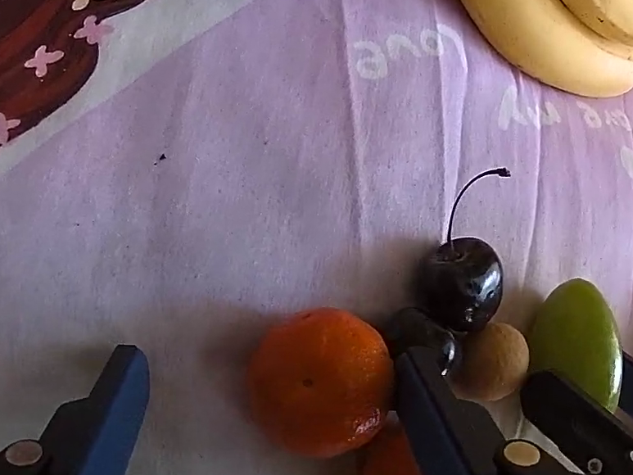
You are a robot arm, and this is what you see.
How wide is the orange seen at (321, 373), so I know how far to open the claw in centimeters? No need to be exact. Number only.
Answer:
4
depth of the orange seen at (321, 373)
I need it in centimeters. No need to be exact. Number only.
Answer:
11
